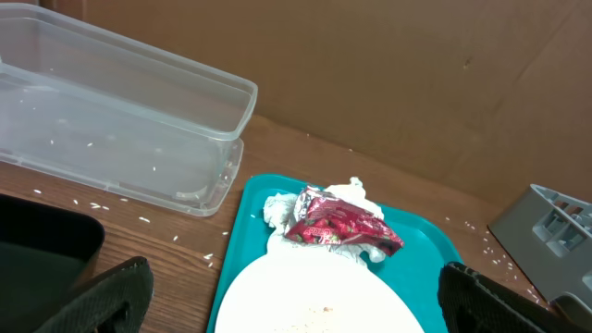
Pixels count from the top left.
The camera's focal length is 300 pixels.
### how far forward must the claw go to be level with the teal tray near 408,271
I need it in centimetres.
20.1 centimetres

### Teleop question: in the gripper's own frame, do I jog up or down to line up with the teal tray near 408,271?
down

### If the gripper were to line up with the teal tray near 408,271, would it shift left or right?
right

